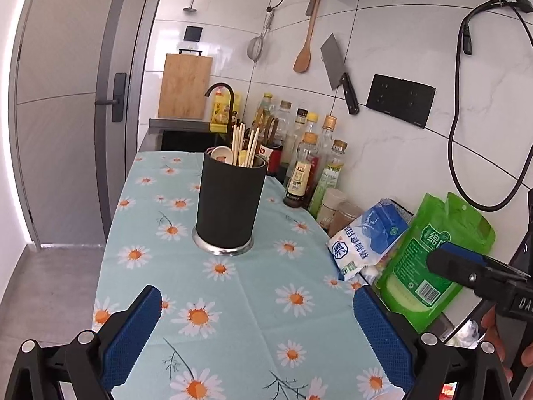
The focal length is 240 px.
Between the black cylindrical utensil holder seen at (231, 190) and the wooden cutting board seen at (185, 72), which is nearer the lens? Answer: the black cylindrical utensil holder
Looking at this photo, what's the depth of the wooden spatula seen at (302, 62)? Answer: 704 mm
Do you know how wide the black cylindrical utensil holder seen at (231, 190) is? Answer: 100 mm
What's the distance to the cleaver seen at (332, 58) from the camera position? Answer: 557 mm
